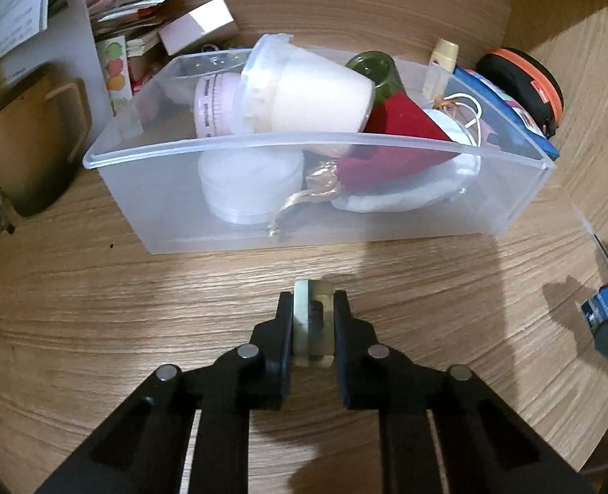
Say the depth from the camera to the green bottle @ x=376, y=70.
~15.3 centimeters

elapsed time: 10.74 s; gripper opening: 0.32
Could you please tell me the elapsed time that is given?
10.74 s

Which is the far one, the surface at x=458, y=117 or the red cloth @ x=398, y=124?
the surface at x=458, y=117

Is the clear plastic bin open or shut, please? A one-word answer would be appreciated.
Open

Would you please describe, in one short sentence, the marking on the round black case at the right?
The black case has an orange band around it.

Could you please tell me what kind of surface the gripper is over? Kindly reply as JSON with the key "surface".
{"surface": "wood-grain tabletop"}

